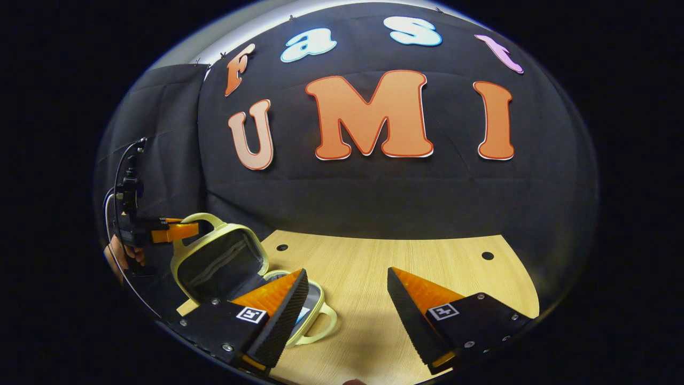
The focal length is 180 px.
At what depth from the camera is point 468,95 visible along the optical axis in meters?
0.313

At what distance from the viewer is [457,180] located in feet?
1.530

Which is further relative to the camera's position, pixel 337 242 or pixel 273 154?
pixel 337 242

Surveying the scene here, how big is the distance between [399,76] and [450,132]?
0.781 ft

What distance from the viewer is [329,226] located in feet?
2.384

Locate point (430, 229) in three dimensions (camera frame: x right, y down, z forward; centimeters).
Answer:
(33.3, 14.0, 59.5)

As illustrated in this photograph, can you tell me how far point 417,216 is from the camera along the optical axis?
0.583m

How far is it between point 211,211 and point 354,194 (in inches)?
36.09

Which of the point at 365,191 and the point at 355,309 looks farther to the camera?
the point at 365,191

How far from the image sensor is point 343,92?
42.9cm

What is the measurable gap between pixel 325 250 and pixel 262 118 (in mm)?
661

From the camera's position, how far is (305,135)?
535mm

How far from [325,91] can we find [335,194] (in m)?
0.416

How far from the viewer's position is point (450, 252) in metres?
0.548

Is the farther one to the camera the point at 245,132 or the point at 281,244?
the point at 281,244

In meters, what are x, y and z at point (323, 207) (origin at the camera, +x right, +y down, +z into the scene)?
(-0.083, 0.042, 0.674)

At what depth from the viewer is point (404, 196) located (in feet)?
1.817
